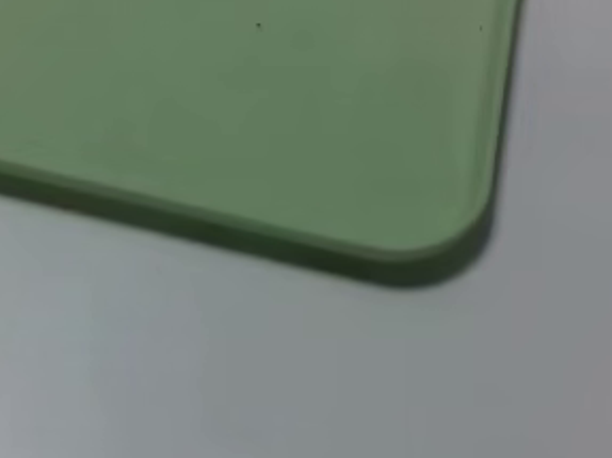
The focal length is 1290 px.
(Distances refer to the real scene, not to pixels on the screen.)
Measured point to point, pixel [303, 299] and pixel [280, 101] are 7.4 cm apart.
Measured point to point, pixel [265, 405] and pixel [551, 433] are 8.4 cm apart.
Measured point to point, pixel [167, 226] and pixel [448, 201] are 9.1 cm apart.
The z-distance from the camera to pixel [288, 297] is 39.6 cm.
